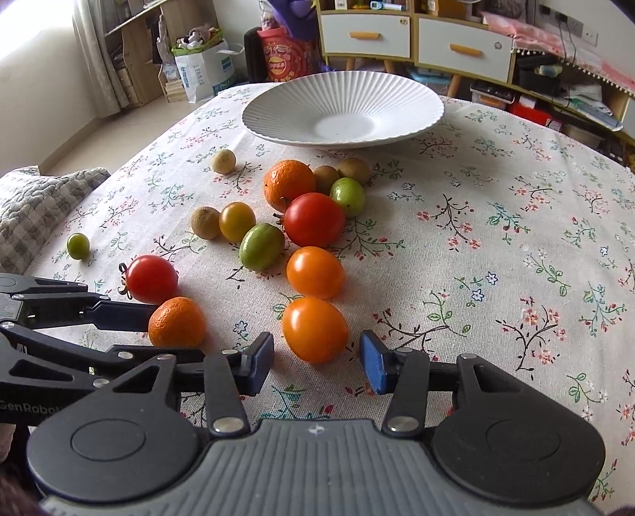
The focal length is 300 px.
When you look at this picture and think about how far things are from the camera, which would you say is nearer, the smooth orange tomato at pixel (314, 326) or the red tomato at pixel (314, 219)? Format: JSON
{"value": "smooth orange tomato"}
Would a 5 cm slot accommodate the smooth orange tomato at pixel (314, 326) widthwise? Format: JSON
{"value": true}
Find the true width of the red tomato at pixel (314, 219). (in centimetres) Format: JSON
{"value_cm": 3.8}
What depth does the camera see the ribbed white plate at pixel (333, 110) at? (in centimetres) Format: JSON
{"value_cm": 31.7}
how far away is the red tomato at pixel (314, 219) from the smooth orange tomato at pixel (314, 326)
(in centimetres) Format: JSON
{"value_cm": 7.4}
